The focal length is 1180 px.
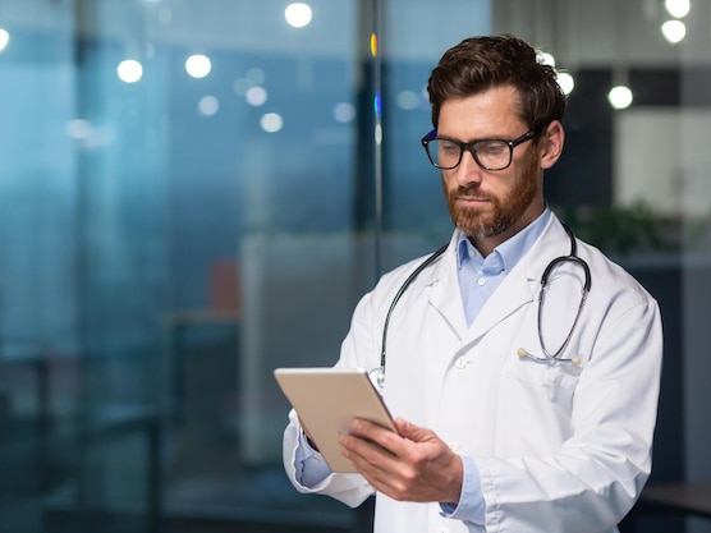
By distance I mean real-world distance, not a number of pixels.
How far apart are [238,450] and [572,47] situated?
177cm

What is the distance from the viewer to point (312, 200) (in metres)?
3.72

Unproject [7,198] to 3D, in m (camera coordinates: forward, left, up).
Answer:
(3.75, 1.12, 0.22)

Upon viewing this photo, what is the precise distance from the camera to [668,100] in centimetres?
276

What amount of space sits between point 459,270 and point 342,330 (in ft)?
5.74

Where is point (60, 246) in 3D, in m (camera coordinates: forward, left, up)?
(3.78, 0.95, 0.07)

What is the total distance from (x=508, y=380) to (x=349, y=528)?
7.01 feet

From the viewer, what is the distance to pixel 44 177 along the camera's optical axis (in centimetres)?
375

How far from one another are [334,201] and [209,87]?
22.3 inches

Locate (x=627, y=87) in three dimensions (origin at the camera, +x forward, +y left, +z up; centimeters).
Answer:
(278, -64, 42)

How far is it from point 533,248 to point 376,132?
1.38 metres

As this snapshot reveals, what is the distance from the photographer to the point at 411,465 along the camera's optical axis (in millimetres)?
1471

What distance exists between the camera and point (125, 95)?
379 centimetres

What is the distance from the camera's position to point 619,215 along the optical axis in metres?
2.78

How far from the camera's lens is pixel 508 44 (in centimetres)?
182

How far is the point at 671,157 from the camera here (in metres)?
2.77

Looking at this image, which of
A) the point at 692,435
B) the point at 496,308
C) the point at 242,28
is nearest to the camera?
the point at 496,308

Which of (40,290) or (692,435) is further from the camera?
(40,290)

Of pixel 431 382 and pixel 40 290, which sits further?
pixel 40 290

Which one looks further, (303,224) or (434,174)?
(303,224)

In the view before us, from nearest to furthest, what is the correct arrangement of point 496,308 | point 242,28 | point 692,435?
point 496,308 → point 692,435 → point 242,28

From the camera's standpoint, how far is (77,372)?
3.81 m

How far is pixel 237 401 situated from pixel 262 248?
50cm
